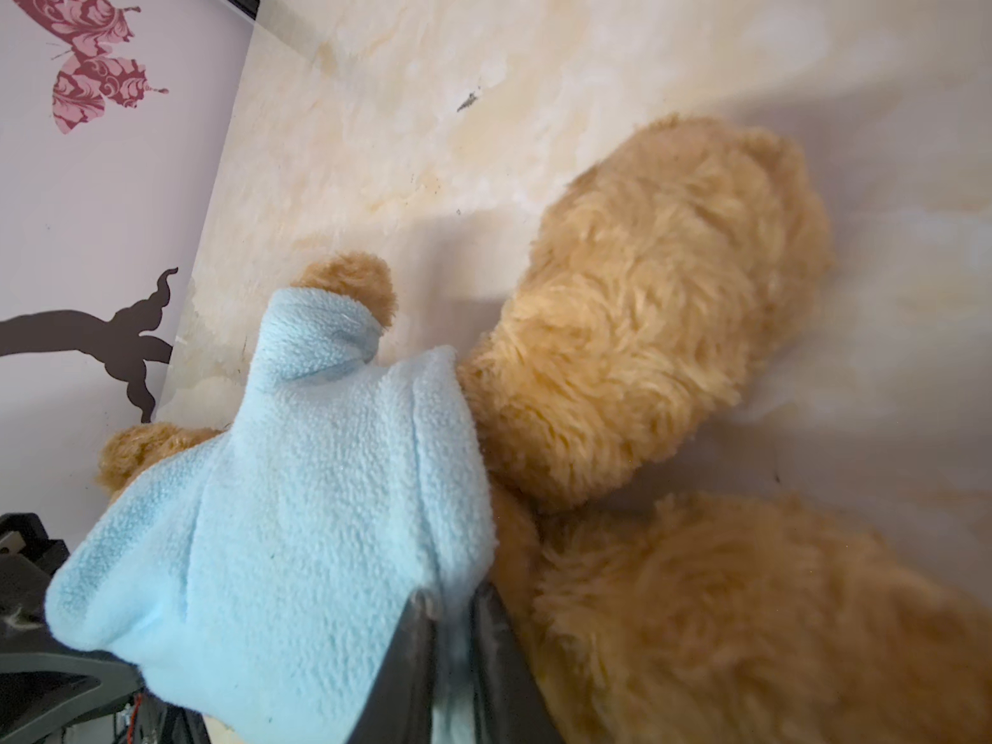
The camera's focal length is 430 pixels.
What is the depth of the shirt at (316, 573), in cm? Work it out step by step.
Actual size ≈ 11.1 cm
Opposite edges: (232, 727), (442, 348)
Apparent size = sqrt((442 - 232)^2 + (727 - 348)^2) = 433 px
Depth = focal length * actual size / apparent size = 430 * 11.1 / 433 = 11.0 cm
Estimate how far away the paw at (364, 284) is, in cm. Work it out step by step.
Actual size ≈ 3.0 cm
Opposite edges: (315, 263), (395, 297)
Apparent size = sqrt((395 - 315)^2 + (297 - 263)^2) = 87 px
Depth = focal length * actual size / apparent size = 430 * 3.0 / 87 = 14.8 cm
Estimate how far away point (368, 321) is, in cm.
14.5
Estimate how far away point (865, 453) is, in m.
0.095
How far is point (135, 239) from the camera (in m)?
0.618
